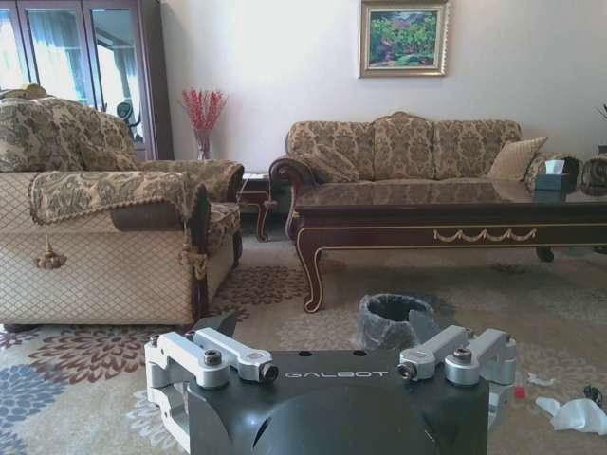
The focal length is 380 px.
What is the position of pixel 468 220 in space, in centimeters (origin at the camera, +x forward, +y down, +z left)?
(162.2, -5.2, -70.9)

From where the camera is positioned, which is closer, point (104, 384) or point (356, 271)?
point (104, 384)

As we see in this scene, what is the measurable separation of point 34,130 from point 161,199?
2.104ft

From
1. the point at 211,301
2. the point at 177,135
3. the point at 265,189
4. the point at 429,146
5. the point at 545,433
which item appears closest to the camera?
the point at 545,433

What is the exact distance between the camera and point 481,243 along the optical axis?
1.650 meters

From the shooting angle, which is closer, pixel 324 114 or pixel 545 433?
pixel 545 433

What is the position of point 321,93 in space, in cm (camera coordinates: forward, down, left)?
(346.7, -129.2, -15.8)

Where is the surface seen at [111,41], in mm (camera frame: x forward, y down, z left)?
(3041, -1569, 1587)

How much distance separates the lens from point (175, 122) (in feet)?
11.587

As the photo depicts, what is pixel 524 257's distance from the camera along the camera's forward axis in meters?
2.470

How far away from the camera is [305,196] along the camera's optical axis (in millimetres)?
1883

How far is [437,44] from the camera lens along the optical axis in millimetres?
3339

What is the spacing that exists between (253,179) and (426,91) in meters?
1.872

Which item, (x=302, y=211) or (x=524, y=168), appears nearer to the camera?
(x=302, y=211)

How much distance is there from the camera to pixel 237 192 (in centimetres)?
229.3

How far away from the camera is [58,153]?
1513 millimetres

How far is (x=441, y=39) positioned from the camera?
332.5cm

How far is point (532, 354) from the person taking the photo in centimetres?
136.3

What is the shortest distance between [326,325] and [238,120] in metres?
2.512

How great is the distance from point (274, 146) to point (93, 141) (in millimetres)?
1965

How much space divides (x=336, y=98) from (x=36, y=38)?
2.538m

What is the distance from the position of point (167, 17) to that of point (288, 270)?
2.647 m

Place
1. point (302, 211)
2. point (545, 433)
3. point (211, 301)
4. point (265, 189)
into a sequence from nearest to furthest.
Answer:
1. point (545, 433)
2. point (302, 211)
3. point (211, 301)
4. point (265, 189)
